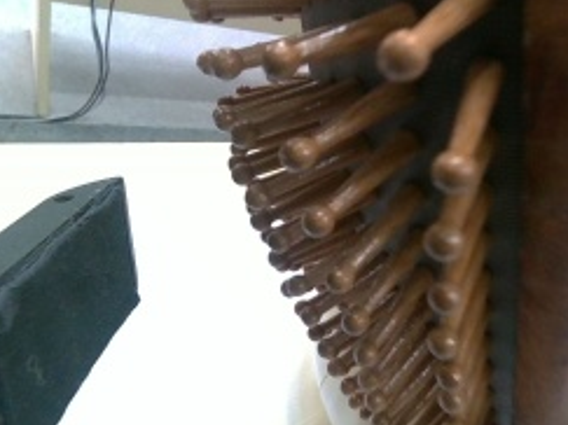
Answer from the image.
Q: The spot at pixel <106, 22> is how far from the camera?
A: 52.9 in
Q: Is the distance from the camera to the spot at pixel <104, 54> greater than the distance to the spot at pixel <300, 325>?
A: yes
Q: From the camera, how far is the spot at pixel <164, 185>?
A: 13.1 in
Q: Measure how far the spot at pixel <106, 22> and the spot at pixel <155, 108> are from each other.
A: 13.4 in
